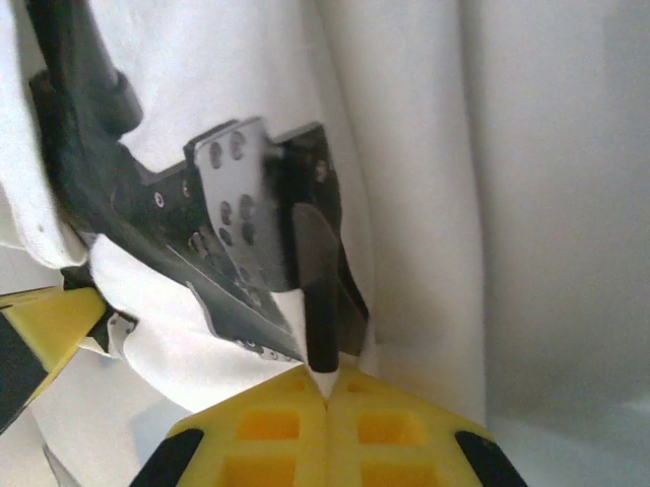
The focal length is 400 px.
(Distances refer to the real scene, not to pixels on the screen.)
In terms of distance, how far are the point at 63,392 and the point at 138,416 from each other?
0.657 feet

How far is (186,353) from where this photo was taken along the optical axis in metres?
0.145

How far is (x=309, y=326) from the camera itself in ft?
0.252

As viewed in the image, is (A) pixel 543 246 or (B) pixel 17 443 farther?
(B) pixel 17 443

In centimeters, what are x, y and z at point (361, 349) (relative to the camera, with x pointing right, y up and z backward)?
(0.9, -2.5, -9.6)

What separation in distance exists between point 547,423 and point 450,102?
0.064 meters

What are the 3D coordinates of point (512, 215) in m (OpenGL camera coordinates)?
(0.033, 0.005, -0.069)

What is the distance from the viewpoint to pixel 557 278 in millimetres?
68

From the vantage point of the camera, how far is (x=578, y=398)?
7.2cm

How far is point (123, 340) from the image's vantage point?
0.608 ft

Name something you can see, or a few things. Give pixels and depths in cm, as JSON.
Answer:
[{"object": "cloth", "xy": [407, 203], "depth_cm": 8.1}]

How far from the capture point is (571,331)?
69mm

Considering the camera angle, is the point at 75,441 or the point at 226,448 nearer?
the point at 226,448

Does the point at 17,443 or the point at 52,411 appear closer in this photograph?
the point at 52,411

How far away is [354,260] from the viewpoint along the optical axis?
8.9cm

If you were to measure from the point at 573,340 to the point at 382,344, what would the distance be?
0.042m

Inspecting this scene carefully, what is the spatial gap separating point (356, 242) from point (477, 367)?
3.7cm

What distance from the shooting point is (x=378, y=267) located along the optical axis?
0.093 m
